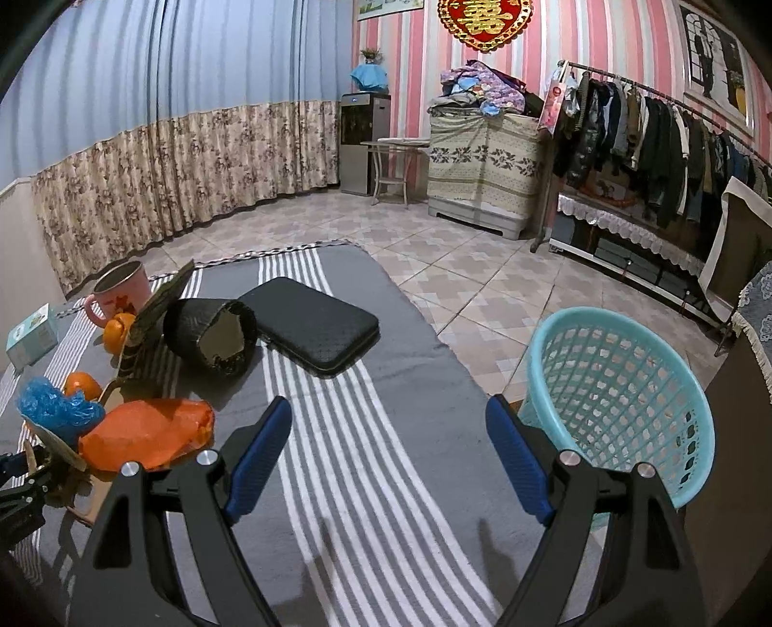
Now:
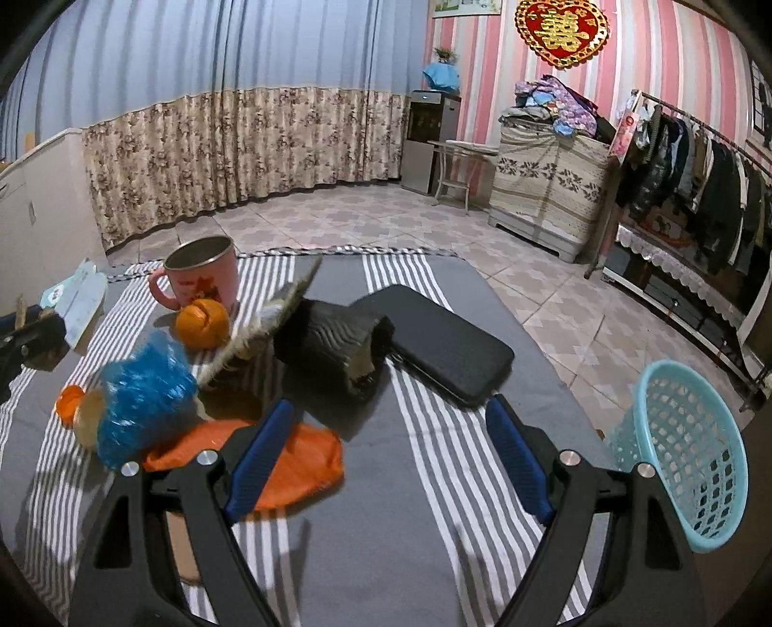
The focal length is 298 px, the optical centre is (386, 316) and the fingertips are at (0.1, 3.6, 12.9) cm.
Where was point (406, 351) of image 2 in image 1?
[271, 331]
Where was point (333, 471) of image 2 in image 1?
[201, 434]
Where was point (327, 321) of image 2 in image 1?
[191, 312]
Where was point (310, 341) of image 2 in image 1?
[181, 331]
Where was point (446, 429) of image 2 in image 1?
[302, 396]
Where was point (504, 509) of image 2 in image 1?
[351, 466]
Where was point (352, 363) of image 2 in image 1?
[203, 342]
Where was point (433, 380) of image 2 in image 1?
[295, 354]
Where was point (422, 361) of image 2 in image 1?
[284, 338]
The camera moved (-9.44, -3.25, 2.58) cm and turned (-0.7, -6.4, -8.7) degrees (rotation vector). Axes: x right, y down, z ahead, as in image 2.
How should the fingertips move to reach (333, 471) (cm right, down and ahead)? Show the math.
Same point in image 1: (201, 434)
Lens distortion: too large to triangulate
Depth ≈ 16.5 cm
Right of the camera ≈ -3.3 cm
Down from the camera ≈ 9.6 cm
From the fingertips = (right, down, depth) - fingertips = (-3.3, 9.6, 16.5) - (0.1, 3.6, 12.9) = (-3.4, 6.0, 3.6) cm
Would closing now pinch that exact spot? no
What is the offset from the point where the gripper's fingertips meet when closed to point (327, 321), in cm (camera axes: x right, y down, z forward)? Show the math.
Same point in image 1: (191, 312)
Lens distortion: too large to triangulate
Depth ≈ 19.8 cm
Right of the camera = (x - centre x) * depth / focal length = (327 - 386) * 19.8 / 298 = -3.9 cm
Down from the camera = (y - centre y) * depth / focal length = (321 - 316) * 19.8 / 298 = 0.3 cm
From the fingertips = (right, down, depth) - fingertips = (-3.9, 0.3, 19.8) - (0.1, 3.6, 12.9) = (-4.0, -3.3, 6.9) cm
Would closing now pinch that exact spot? no
